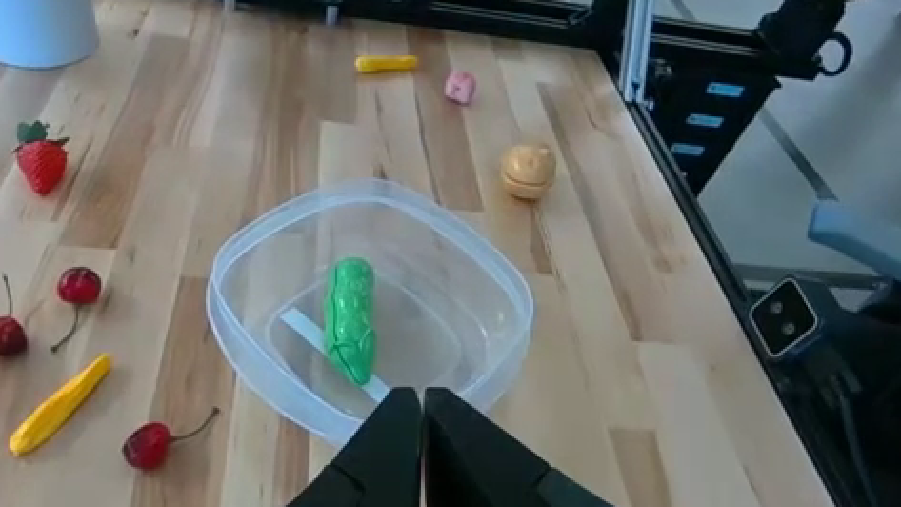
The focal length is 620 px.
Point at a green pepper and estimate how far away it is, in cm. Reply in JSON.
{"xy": [351, 338], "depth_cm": 36.1}
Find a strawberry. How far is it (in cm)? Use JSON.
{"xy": [40, 155], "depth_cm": 42.2}
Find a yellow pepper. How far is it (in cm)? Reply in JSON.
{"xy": [58, 408], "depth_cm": 32.5}
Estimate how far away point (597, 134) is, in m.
0.597
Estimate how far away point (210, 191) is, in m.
0.463
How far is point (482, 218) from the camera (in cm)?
48.9
